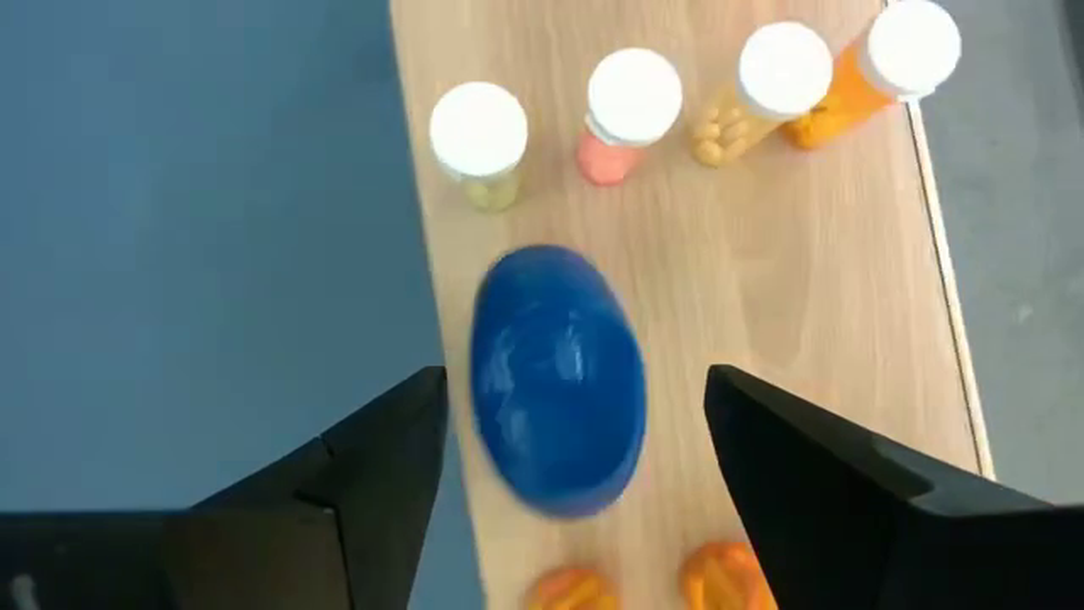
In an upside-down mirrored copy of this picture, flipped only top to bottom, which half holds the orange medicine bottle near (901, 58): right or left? right
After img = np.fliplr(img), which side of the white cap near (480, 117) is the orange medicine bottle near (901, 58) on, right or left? left
